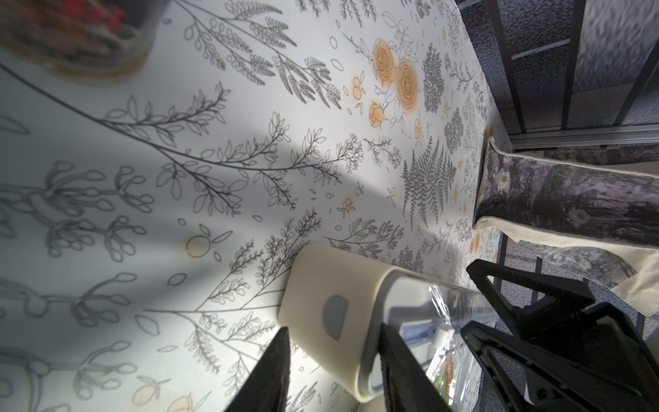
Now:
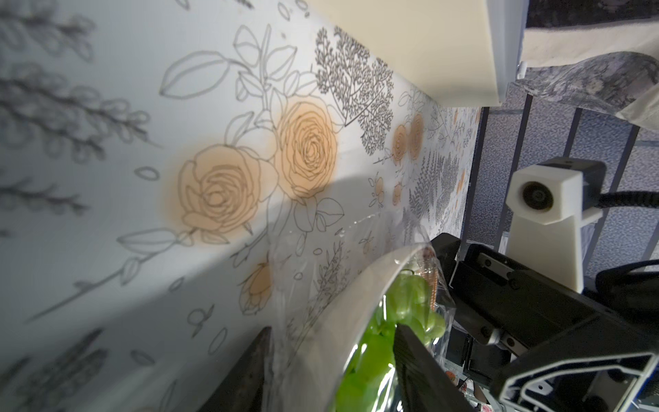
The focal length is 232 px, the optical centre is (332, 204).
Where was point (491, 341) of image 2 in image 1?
out of view
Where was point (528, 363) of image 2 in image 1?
moved
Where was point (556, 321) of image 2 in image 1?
out of view
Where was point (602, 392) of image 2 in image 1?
out of view
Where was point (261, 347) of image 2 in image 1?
on the gripper
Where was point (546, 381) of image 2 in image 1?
out of view
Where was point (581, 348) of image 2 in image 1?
out of view
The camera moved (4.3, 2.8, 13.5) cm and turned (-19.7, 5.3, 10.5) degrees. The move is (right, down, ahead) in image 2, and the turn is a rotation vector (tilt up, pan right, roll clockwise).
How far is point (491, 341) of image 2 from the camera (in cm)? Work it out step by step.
Match in image 1: out of view, so can't triangulate
Depth by eye: about 18.5 cm
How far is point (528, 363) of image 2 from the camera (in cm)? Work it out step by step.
Match in image 1: it moved, so can't triangulate
Depth by eye: about 12.1 cm
